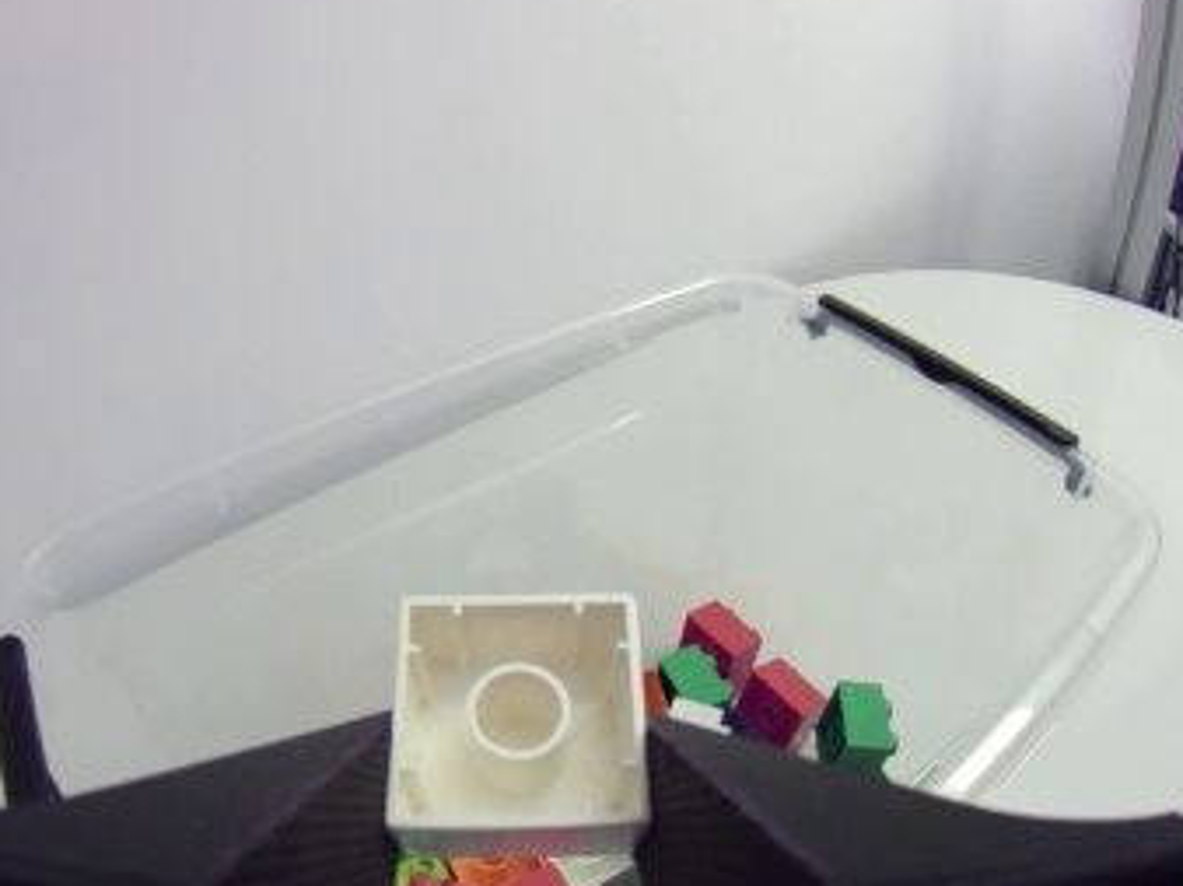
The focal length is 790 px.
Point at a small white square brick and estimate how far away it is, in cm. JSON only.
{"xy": [519, 691], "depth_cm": 9.5}
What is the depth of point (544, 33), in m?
0.42
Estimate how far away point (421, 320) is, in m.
0.49
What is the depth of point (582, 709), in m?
0.10
